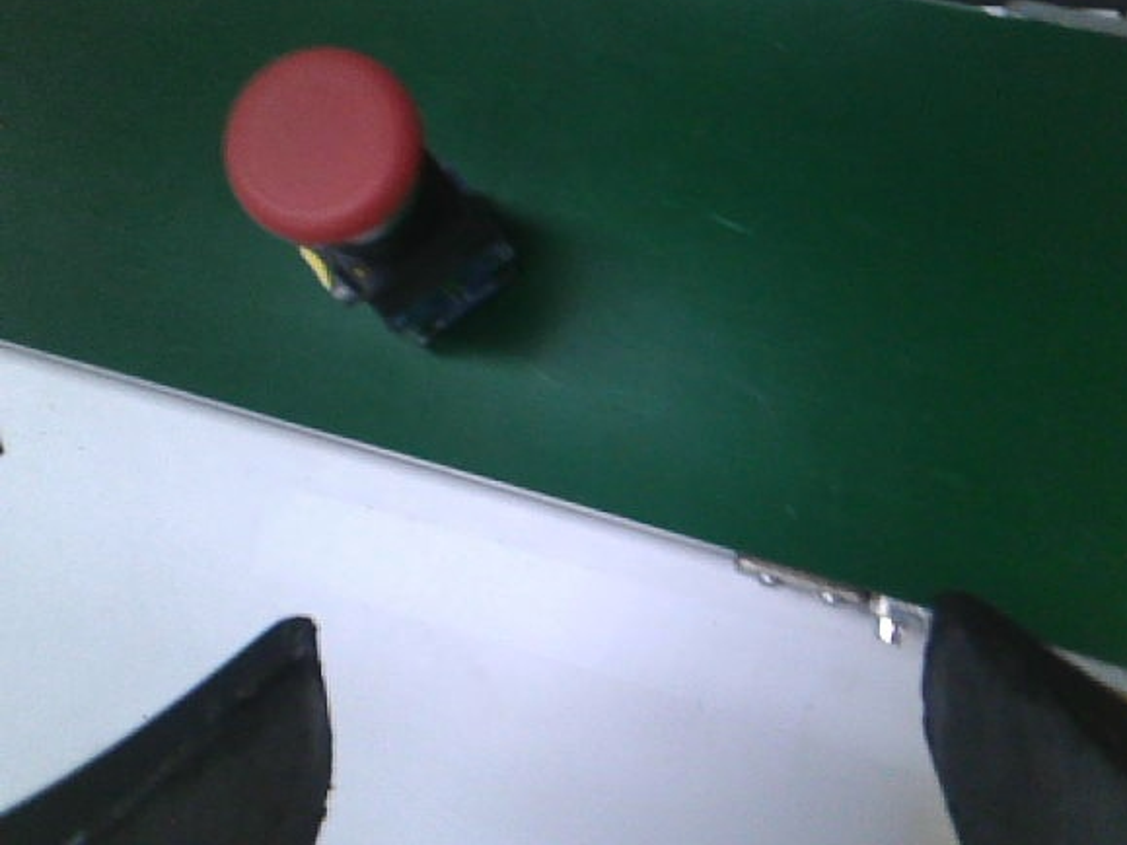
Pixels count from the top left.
- How wide do my fingers need to spread to hold the red button? Round it. Reply in plain English.
- I'd say 4 centimetres.
- What's the depth of the red button in this frame? Round it. Reply in plain English.
- 18 centimetres or so.
